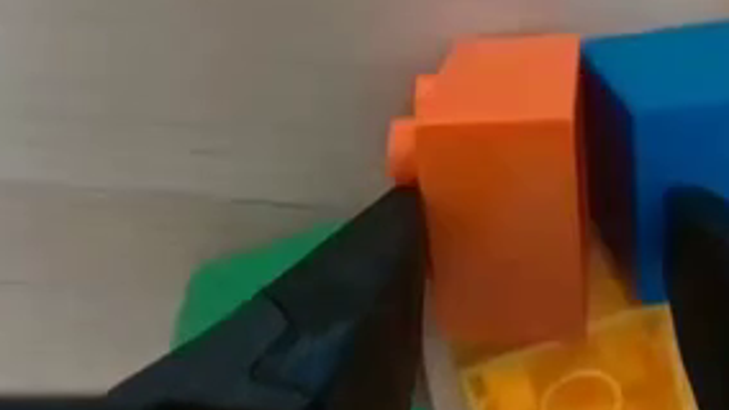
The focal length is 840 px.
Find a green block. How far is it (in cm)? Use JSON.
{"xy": [229, 278], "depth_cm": 12.7}
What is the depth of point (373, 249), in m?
0.081
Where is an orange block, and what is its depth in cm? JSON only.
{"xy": [486, 147], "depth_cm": 10.0}
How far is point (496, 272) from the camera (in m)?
0.107
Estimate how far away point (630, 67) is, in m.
0.116
